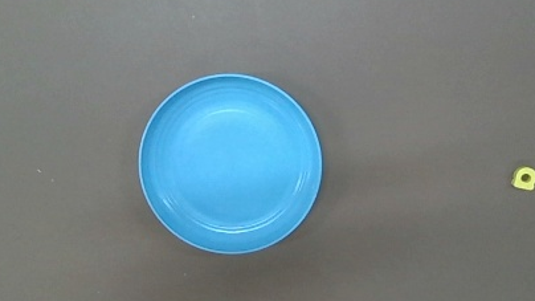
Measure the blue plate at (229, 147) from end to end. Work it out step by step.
Physical span ≈ 19.6 cm
Edge pixels: (139, 163), (321, 163)
Apparent span = 321 - 139 = 182 px
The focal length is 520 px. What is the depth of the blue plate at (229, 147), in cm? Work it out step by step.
Depth = focal length · physical span / apparent span = 520 · 19.6 / 182 = 56.0 cm
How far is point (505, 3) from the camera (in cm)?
55.4
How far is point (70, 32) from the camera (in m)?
0.555
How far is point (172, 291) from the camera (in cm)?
60.0
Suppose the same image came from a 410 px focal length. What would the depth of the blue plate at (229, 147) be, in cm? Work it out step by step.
Depth = focal length · physical span / apparent span = 410 · 19.6 / 182 = 44.2 cm
